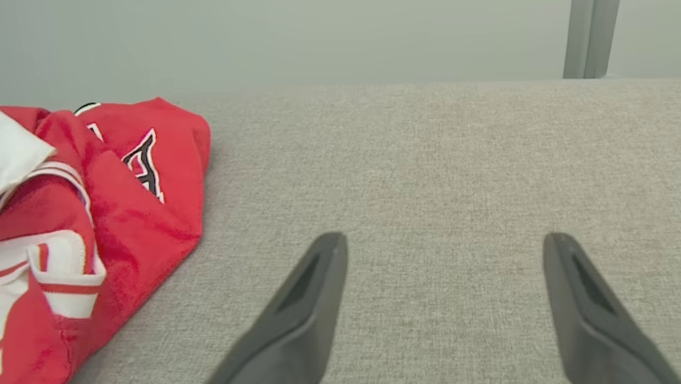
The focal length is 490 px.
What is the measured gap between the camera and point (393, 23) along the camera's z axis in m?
0.729

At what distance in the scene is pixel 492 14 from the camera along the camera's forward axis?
69.3cm

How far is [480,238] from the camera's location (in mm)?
244

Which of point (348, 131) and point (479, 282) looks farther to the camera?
point (348, 131)

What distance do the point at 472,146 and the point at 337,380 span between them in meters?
0.185

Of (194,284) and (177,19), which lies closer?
(194,284)

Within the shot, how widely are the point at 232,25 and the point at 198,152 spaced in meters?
0.504

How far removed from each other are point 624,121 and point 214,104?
33.9 centimetres

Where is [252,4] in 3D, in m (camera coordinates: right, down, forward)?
(-0.123, -0.270, 0.756)

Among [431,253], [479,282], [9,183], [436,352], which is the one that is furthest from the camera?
[9,183]

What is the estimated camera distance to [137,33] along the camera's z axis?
817mm

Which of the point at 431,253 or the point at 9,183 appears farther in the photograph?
the point at 9,183

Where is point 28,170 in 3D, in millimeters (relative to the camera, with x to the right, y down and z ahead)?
(-156, -10, 276)

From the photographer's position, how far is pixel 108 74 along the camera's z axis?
865 mm

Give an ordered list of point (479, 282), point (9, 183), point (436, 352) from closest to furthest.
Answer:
point (436, 352)
point (479, 282)
point (9, 183)

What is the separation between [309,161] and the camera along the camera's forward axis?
0.334 metres

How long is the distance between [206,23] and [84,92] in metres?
0.256

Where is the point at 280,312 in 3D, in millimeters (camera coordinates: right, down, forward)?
(-10, 20, 84)

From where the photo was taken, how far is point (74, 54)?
2.800 ft

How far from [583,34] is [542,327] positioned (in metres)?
0.631

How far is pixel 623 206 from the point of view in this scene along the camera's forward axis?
0.244m

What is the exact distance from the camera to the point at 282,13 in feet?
2.478

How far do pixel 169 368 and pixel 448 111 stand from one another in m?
0.259
